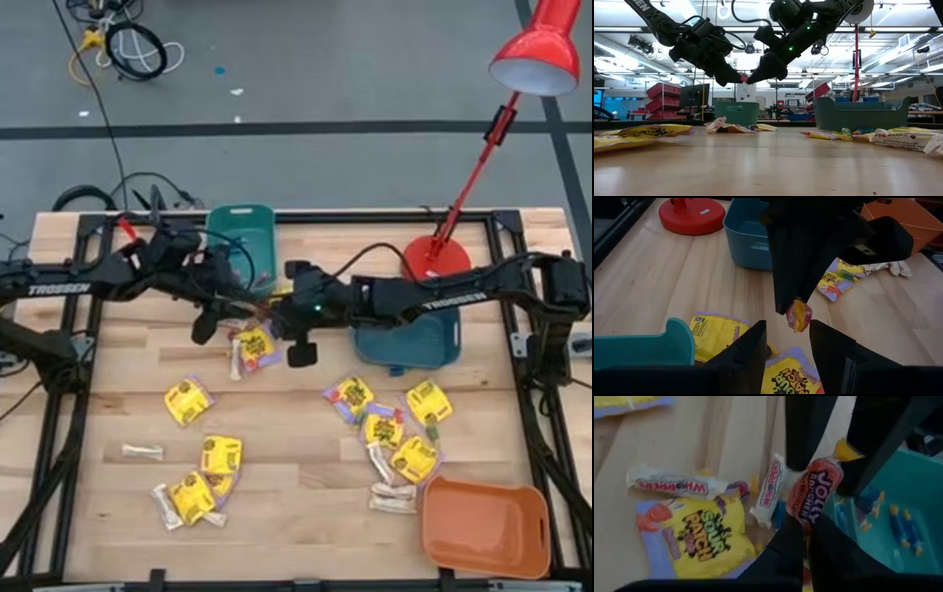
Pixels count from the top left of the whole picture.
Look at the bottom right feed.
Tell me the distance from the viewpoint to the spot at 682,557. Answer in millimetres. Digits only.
192
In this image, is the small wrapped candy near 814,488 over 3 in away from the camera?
yep
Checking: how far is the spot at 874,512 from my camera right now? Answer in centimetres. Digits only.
29.5
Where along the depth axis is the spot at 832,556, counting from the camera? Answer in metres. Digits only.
0.069
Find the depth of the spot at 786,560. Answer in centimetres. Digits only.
6.7
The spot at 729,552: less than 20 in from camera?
yep
